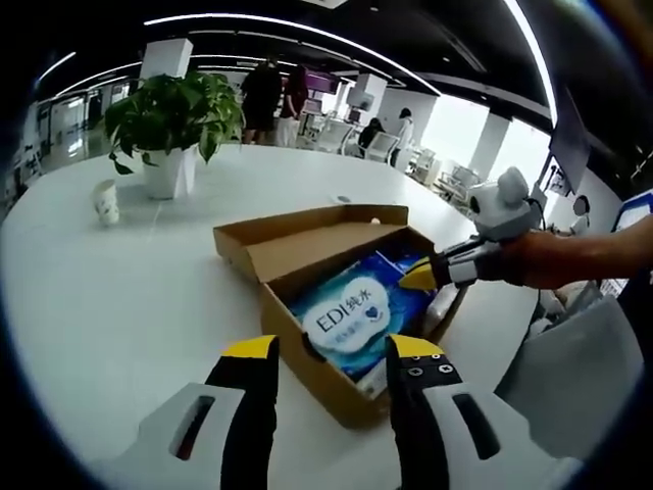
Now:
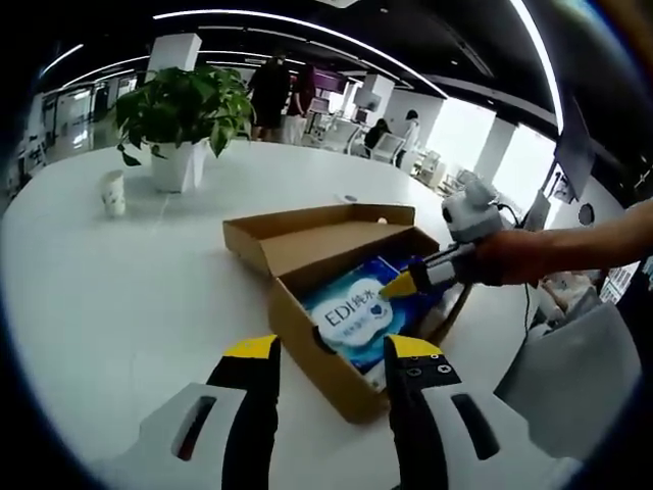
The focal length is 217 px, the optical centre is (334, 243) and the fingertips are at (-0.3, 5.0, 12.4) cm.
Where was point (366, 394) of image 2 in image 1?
[360, 402]
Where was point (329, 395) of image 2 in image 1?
[323, 401]
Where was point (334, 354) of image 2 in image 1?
[324, 362]
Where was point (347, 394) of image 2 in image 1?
[341, 401]
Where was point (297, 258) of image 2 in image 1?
[286, 263]
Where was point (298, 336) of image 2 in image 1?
[289, 342]
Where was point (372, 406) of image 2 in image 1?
[366, 414]
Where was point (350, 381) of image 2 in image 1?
[343, 388]
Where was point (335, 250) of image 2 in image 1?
[326, 253]
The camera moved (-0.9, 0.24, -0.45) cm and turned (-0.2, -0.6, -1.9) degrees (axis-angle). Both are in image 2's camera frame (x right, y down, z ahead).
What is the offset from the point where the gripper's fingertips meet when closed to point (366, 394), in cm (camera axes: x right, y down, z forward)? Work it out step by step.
In image 1: (360, 402)
Lens distortion: too large to triangulate
Depth ≈ 13.9 cm
Right of the camera ≈ 2.6 cm
Down from the camera ≈ 11.9 cm
Offset = (right, down, depth) − fingertips = (2.6, 11.9, 13.9) − (-0.3, 5.0, 12.4) = (2.9, 6.9, 1.5) cm
Between the fingers? no
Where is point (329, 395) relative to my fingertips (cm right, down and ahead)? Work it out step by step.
In image 1: (323, 401)
Lens distortion: too large to triangulate
Depth ≈ 18.1 cm
Right of the camera ≈ -0.5 cm
Down from the camera ≈ 15.5 cm
Offset = (right, down, depth) − fingertips = (-0.5, 15.5, 18.1) − (-0.3, 5.0, 12.4) = (-0.2, 10.5, 5.7) cm
Between the fingers? no
